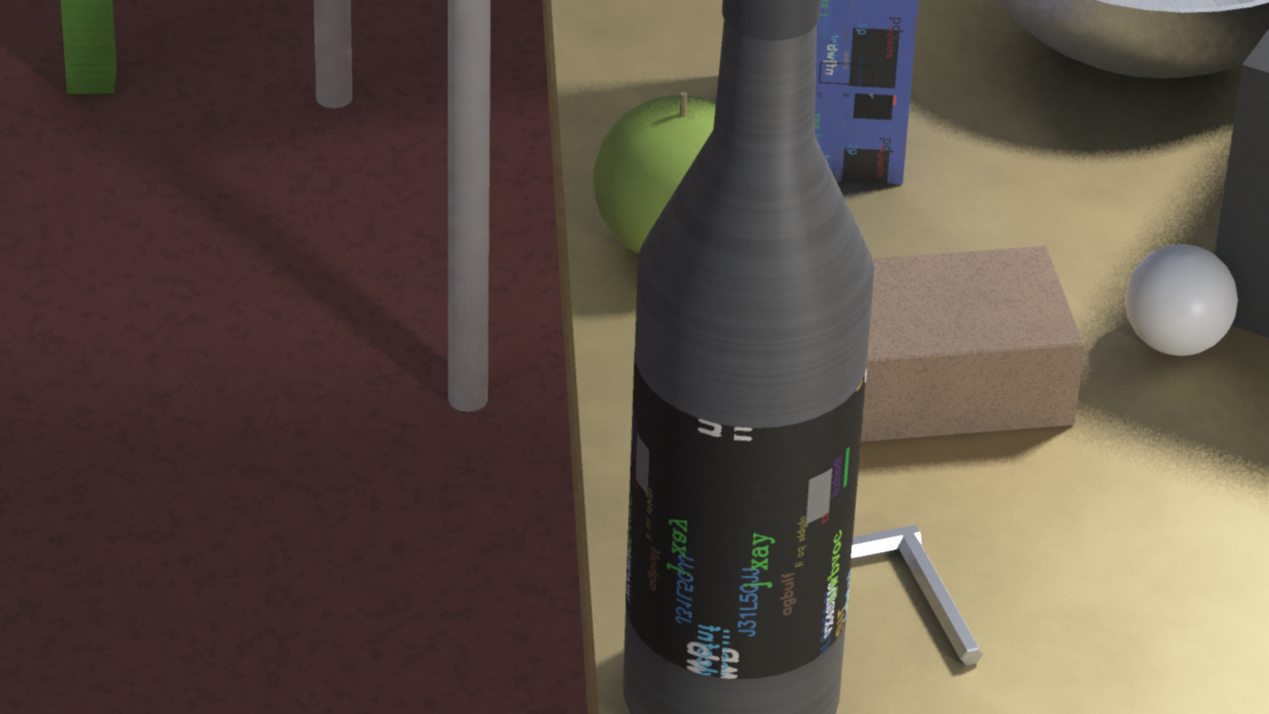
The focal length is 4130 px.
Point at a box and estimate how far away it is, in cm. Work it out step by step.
Pixel: (970, 345)
Opposite edges: (962, 252), (975, 432)
Size in pixels = √((975 - 962)² + (432 - 252)²) = 180 px
Physical size ≈ 7.1 cm
Distance = focal length × physical size / size in pixels = 4130 × 7.1 / 180 = 162.9 cm
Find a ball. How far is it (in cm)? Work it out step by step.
Pixel: (1181, 299)
Opposite edges: (1156, 250), (1205, 349)
Size in pixels = √((1205 - 1156)² + (349 - 250)²) = 110 px
Physical size ≈ 4.2 cm
Distance = focal length × physical size / size in pixels = 4130 × 4.2 / 110 = 157.7 cm
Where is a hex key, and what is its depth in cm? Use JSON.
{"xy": [925, 581], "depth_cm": 147.7}
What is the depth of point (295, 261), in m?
3.031
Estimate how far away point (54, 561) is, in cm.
276.9
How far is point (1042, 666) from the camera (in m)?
1.454
